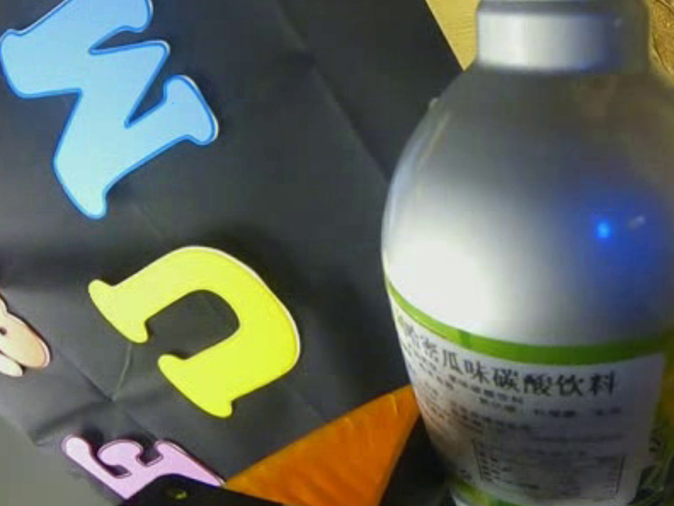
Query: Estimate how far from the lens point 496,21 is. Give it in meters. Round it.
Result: 0.07 m or so.
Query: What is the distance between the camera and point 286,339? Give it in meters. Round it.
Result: That's 0.84 m.
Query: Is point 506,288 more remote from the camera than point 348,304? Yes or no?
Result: no
